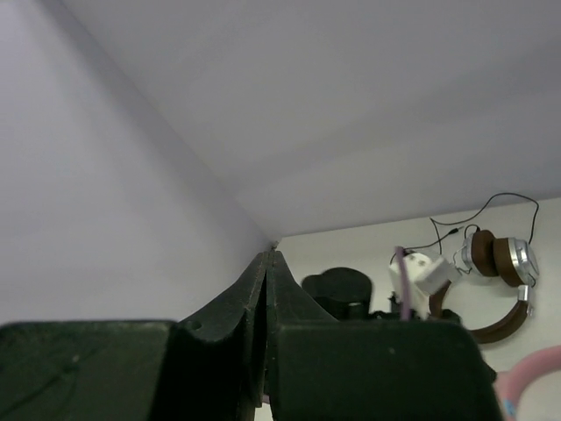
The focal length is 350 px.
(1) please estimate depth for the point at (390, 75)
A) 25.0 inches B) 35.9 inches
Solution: A
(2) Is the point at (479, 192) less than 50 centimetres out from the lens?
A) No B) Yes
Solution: A
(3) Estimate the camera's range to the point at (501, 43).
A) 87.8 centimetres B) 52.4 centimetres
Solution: B
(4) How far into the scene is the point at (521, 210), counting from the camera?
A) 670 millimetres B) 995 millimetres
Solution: A
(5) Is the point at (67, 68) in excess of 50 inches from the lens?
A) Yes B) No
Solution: B
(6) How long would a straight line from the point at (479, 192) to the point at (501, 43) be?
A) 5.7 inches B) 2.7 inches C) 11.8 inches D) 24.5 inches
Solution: C
